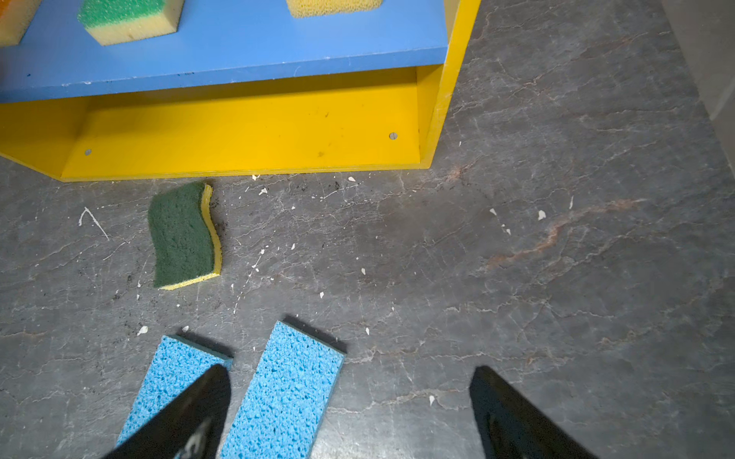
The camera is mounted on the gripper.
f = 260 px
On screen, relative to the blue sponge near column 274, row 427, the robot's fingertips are higher.
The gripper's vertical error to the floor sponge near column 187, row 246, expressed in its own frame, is 2.2 in down.
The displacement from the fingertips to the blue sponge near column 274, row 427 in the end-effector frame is 2.9 in to the left, 6.6 in down and 2.8 in forward.
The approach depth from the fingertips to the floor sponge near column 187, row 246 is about 7.3 in.
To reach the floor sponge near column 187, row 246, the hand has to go left.
